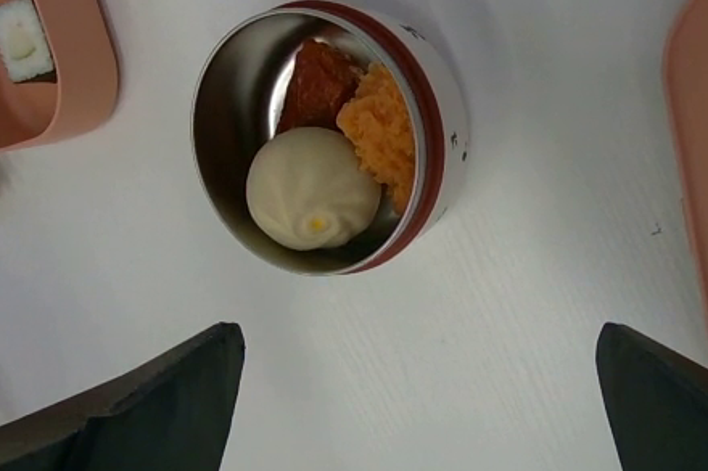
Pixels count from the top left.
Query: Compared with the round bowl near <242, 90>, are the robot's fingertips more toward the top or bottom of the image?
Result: bottom
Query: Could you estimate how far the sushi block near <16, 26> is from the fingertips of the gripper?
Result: about 318 millimetres
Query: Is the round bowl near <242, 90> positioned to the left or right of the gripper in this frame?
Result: left
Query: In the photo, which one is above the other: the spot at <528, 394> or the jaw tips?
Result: the jaw tips
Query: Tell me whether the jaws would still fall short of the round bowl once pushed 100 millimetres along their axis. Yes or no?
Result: yes
